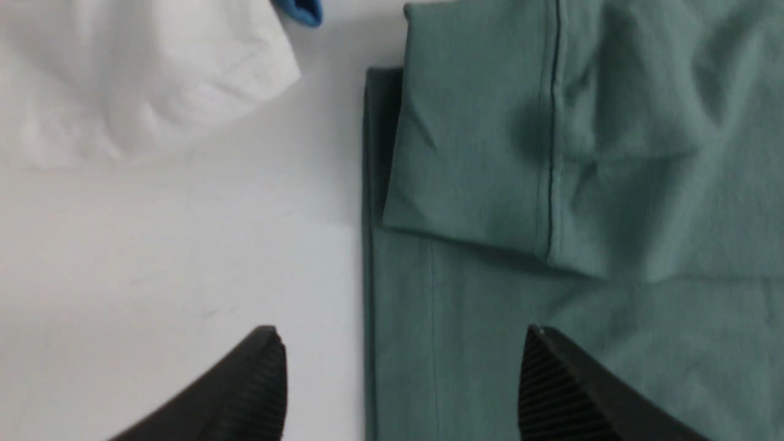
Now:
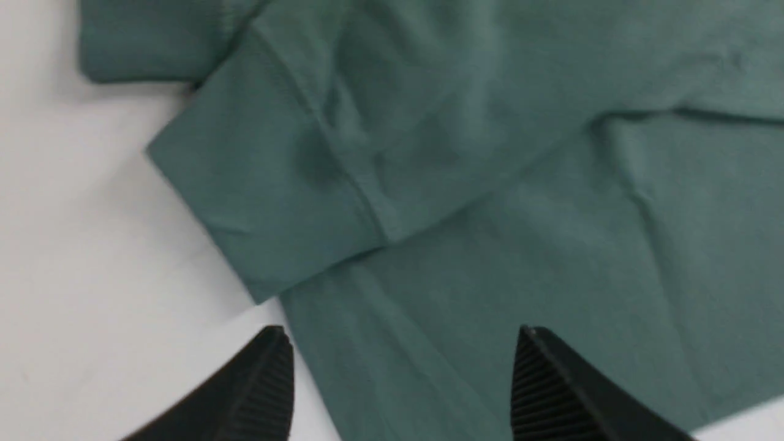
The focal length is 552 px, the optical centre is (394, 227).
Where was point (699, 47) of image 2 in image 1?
out of view
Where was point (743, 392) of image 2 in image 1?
out of view
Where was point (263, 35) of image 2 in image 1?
out of view
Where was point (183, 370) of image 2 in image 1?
out of view
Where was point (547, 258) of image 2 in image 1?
out of view
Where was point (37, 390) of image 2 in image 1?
out of view
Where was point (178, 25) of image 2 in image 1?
out of view
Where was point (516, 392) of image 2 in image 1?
on the gripper
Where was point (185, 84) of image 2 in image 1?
out of view
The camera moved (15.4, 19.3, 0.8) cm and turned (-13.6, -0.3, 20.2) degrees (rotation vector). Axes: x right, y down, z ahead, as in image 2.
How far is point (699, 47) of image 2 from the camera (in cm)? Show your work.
Same point in image 1: out of view, so can't triangulate
Estimated depth ≈ 22.0 cm
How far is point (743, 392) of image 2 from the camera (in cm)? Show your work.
Same point in image 1: out of view, so can't triangulate
Estimated depth ≈ 24.8 cm
